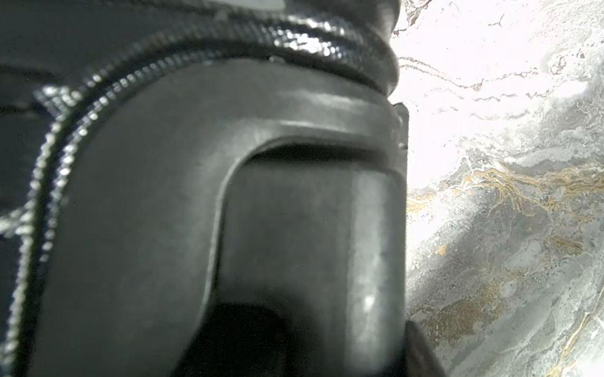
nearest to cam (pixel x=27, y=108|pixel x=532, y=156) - Pixel x=27, y=108.
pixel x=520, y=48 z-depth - 28.2 centimetres.
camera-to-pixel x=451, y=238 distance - 27.8 centimetres.
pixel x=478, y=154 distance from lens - 28.0 centimetres.
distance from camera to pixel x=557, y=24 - 28.4 centimetres.
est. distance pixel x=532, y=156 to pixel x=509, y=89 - 5.9 centimetres.
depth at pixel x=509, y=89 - 28.2 centimetres.
